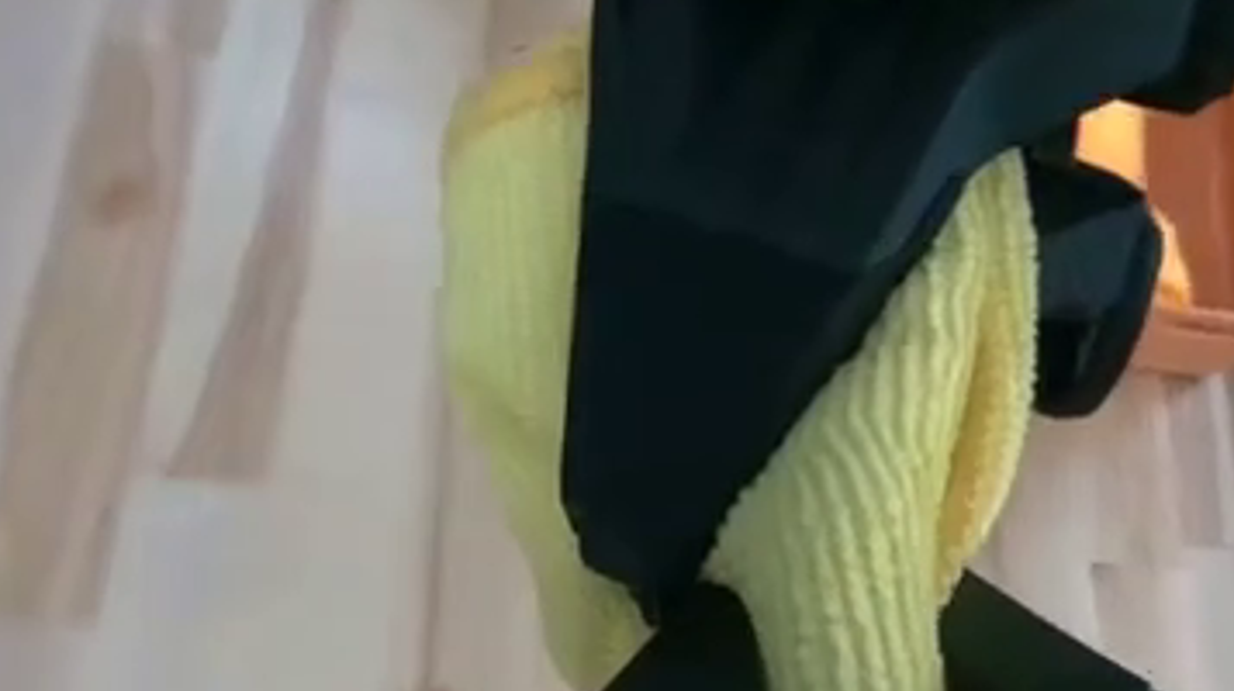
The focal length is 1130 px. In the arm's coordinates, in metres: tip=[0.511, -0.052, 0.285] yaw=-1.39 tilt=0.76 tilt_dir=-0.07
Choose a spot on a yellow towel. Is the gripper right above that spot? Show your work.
Yellow towel: at (865, 516)
Where the gripper would land: (861, 601)
Error right in the picture ~ -0.007 m
Error up in the picture ~ 0.002 m
Picture right, in the arm's axes = (cos(yaw), sin(yaw)) = (cos(-1.39), sin(-1.39)) = (0.180, -0.984)
Picture up, in the arm's axes = (-sin(yaw), cos(yaw)) = (0.984, 0.180)
Move = error right * picture right + error up * picture up = -0.007 * (0.180, -0.984) + 0.002 * (0.984, 0.180) = (0.001, 0.007) m
Target = tip + move = (0.511, -0.052) + (0.001, 0.007) = (0.512, -0.045) m
Length of the move = sqrt(0.001**2 + 0.007**2) = 0.007 m
Lined up (within 0.02 m)? 0.007 < 0.02, so yes
